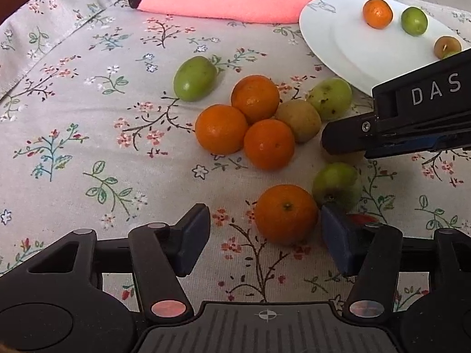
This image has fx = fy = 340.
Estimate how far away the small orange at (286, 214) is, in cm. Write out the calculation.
Real span ≈ 3.2 cm
Edge pixels: (286, 184), (286, 245)
Span in pixels = 245 - 184 = 61 px
Depth = focal length · real span / span in pixels = 340 · 3.2 / 61 = 17.8 cm
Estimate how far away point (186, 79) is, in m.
0.23
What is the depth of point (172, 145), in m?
0.21
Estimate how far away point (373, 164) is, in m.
0.22
